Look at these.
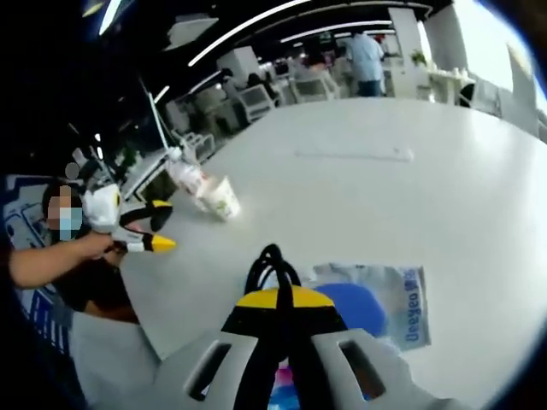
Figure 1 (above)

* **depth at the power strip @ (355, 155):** 15.5 inches
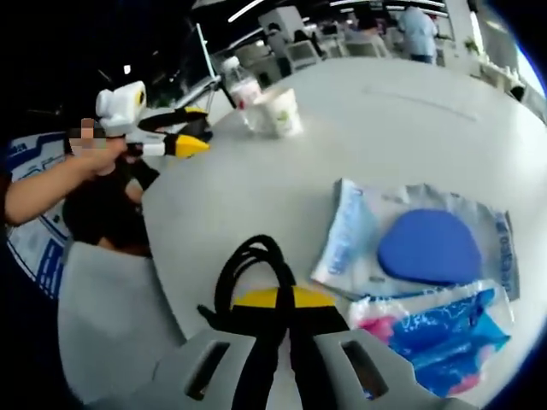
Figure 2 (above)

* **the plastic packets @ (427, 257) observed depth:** 4.4 inches
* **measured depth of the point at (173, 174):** 17.1 inches
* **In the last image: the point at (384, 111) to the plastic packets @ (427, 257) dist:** 11.1 inches
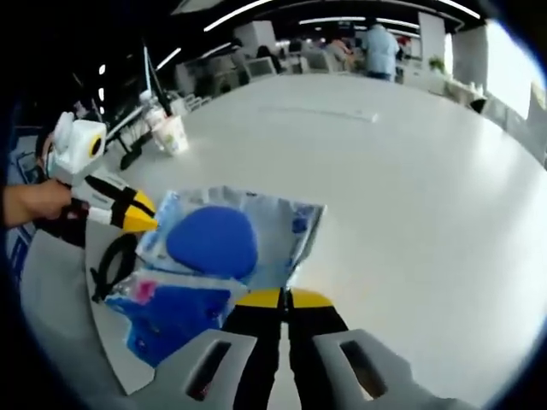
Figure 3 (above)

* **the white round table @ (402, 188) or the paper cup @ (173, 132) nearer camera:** the white round table
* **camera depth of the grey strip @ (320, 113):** 13.6 inches
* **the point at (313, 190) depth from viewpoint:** 7.7 inches
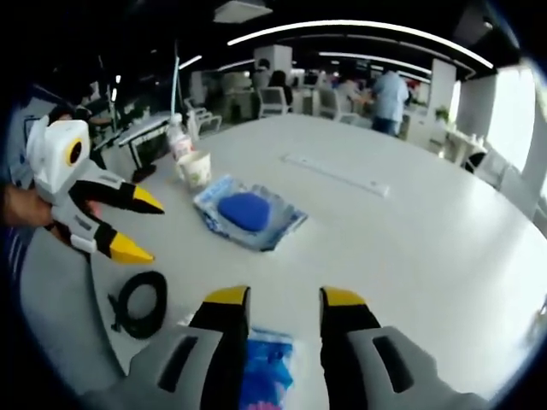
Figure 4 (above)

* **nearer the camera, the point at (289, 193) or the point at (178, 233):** the point at (178, 233)
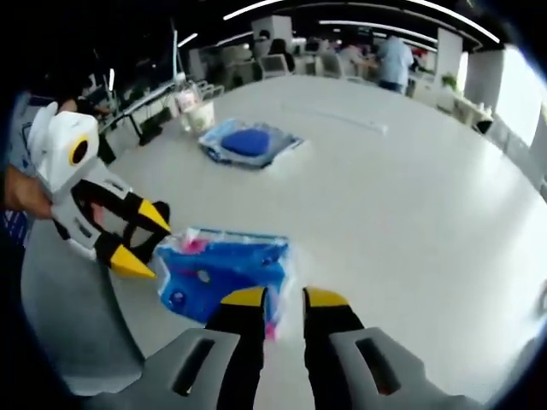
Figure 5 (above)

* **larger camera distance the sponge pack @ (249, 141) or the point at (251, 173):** the sponge pack @ (249, 141)
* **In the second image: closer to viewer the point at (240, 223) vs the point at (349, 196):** the point at (349, 196)
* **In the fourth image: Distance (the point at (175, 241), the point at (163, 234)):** 1.5 inches
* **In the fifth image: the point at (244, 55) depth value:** 121.6 inches
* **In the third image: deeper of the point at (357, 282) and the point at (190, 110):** the point at (190, 110)
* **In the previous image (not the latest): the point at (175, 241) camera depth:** 10.9 inches
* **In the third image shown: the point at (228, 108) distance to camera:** 20.3 inches
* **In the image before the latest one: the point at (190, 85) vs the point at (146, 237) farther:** the point at (190, 85)
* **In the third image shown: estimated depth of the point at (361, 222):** 6.3 inches
